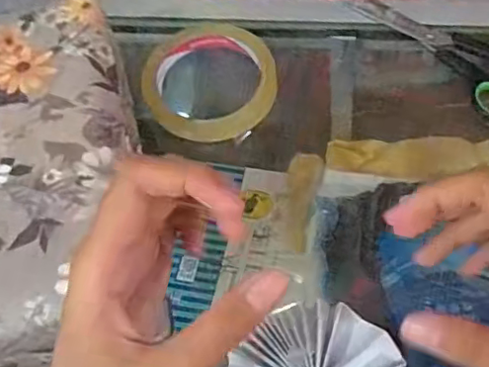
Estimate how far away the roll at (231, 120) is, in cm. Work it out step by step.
Edge pixels: (140, 84), (278, 84)
Actual span: about 10.1 cm
Span in the image = 278 - 140 = 138 px
Focal length: about 580 px
Distance from the camera = focal length * actual span / span in the image = 580 * 10.1 / 138 = 42.4 cm
